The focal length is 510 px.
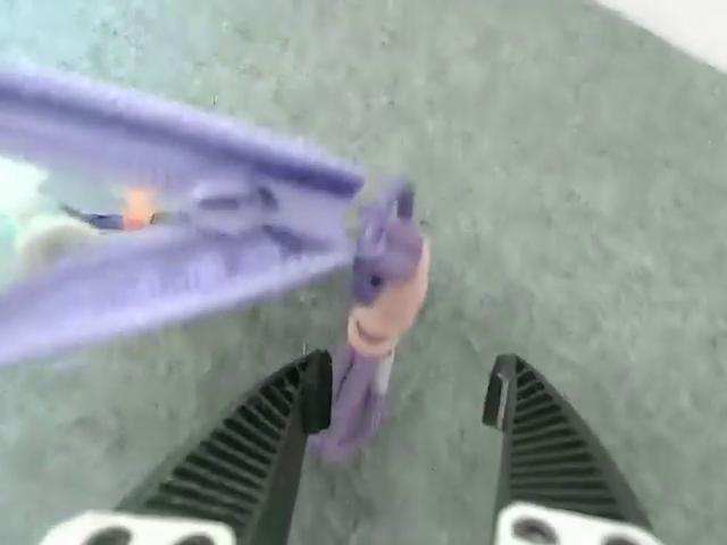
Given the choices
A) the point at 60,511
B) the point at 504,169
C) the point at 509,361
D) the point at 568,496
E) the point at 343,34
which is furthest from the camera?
the point at 343,34

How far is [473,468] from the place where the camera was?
0.22 m

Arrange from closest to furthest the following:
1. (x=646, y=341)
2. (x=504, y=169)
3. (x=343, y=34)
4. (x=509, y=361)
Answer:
(x=509, y=361)
(x=646, y=341)
(x=504, y=169)
(x=343, y=34)

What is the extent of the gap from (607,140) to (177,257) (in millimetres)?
281

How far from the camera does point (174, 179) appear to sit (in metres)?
0.09

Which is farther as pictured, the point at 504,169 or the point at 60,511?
the point at 504,169

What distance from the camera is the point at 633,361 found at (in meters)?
0.25

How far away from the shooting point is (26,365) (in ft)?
0.77

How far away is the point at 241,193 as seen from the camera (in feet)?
0.29

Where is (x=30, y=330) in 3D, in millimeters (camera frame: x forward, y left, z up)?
(99, 66, -11)

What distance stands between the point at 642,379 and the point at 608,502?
0.622ft

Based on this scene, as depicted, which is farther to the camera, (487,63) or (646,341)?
(487,63)

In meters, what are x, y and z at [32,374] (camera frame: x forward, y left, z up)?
(0.232, 0.154, -0.046)

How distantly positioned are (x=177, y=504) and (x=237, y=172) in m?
0.05

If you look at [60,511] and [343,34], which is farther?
[343,34]

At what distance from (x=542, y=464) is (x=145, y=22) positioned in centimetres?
35.5

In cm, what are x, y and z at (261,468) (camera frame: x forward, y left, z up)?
(8.8, 1.9, -3.3)

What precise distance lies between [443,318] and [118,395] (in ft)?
0.50

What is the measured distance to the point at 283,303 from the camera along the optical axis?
0.25 metres

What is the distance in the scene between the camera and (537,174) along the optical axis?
29.1 centimetres

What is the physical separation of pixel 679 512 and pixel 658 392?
0.170ft

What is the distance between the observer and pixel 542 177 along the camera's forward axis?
0.29 meters

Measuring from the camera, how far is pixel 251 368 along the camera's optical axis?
0.24 metres
